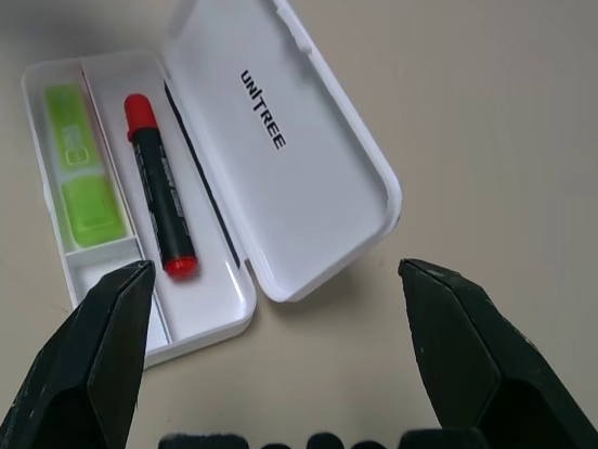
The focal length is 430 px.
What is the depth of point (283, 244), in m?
0.204
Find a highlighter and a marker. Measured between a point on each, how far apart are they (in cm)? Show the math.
Highlighter: at (79, 166), depth ≈ 23.1 cm
Marker: at (158, 185), depth ≈ 22.8 cm
Offset in the image plane ≈ 4.5 cm
Depth offset = 23.1 - 22.8 = 0.3 cm
Straight-line distance = √(offset in the image plane² + depth offset²) = √(4.5² + 0.3²) = 4.5 cm
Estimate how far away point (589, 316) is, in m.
0.248
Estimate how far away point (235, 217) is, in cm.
22.7
